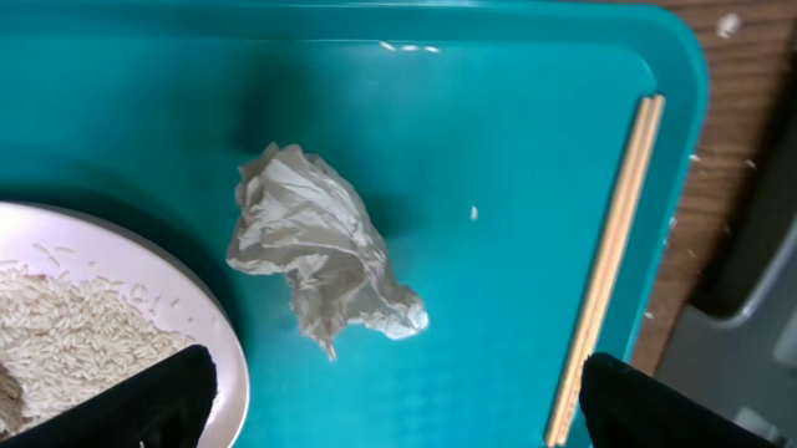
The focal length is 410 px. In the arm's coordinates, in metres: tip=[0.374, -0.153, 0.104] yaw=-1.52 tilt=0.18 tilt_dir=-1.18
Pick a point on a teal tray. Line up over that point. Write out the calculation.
Teal tray: pixel (153, 87)
Where the gripper would land: (368, 249)
Offset right in the picture: about -0.081 m
Offset up in the picture: about 0.056 m
Picture right, in the arm's axes = (cos(yaw), sin(yaw)) = (cos(-1.52), sin(-1.52)) = (0.051, -0.999)
Picture up, in the arm's axes = (-sin(yaw), cos(yaw)) = (0.999, 0.051)
Move = offset right * picture right + offset up * picture up = -0.081 * (0.051, -0.999) + 0.056 * (0.999, 0.051) = (0.052, 0.084) m
Goal = tip + move = (0.374, -0.153) + (0.052, 0.084) = (0.426, -0.069) m
Length of the move = sqrt(0.052^2 + 0.084^2) = 0.099 m
Lined up before the move (within 0.02 m)? 0.099 >= 0.02, so no
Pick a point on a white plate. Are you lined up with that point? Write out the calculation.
White plate: pixel (95, 249)
Where the gripper would land: (368, 249)
Offset right in the picture: about -0.117 m
Offset up in the picture: about -0.011 m
Picture right, in the arm's axes = (cos(yaw), sin(yaw)) = (cos(-1.52), sin(-1.52)) = (0.051, -0.999)
Picture up, in the arm's axes = (-sin(yaw), cos(yaw)) = (0.999, 0.051)
Move = offset right * picture right + offset up * picture up = -0.117 * (0.051, -0.999) + (-0.011) * (0.999, 0.051) = (-0.017, 0.116) m
Goal = tip + move = (0.374, -0.153) + (-0.017, 0.116) = (0.357, -0.037) m
Length of the move = sqrt((-0.017)^2 + 0.116^2) = 0.117 m
Lined up (within 0.02 m)? 0.117 >= 0.02, so no
